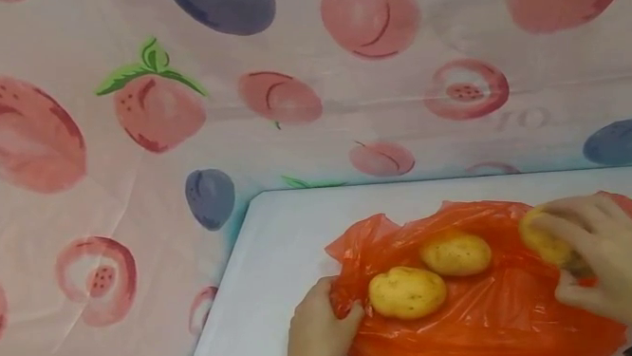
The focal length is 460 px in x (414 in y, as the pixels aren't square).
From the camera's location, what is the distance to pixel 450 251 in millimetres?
518

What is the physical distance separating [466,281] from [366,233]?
144 mm

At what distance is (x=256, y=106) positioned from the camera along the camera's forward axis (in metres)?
0.60

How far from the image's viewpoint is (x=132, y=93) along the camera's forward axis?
0.58 meters

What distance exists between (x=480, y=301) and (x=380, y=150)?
0.851ft

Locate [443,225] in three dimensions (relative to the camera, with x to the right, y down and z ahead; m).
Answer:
(0.147, 0.061, 0.510)

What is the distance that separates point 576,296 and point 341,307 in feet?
0.90

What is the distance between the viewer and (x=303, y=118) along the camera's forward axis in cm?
60.4

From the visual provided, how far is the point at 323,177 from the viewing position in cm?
71.6

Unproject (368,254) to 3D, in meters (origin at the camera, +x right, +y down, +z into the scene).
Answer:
(0.062, 0.101, 0.536)

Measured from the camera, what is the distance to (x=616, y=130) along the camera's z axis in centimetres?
52.4

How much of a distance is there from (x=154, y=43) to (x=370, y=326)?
42.2 cm

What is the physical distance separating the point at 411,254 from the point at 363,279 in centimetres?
6.6

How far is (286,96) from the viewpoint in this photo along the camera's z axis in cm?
57.4

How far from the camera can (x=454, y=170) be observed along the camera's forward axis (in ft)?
2.17

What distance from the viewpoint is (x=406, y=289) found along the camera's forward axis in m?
0.50

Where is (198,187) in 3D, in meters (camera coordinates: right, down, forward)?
(-0.160, 0.016, 0.685)
